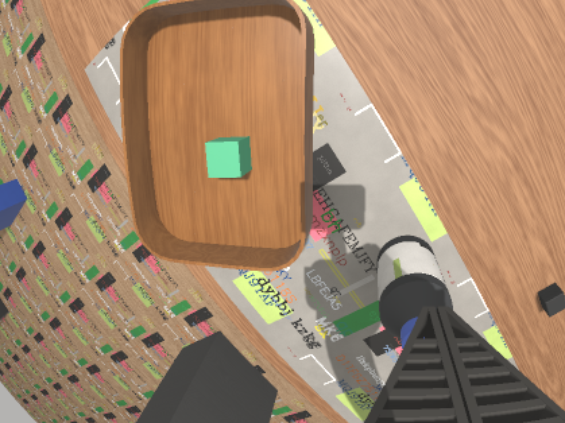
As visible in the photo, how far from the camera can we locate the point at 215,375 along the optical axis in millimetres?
1396

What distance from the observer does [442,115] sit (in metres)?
0.284

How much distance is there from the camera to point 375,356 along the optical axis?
387 mm

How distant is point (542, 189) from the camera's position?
0.921 feet

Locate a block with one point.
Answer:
[228, 156]

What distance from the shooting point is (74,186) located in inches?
60.32

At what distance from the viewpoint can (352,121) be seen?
1.001 ft

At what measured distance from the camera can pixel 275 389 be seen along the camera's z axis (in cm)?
164.4

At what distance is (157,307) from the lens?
1.643 meters

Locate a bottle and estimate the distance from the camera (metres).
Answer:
(407, 283), 0.249 metres

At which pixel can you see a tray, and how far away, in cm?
[216, 93], 32.2 cm
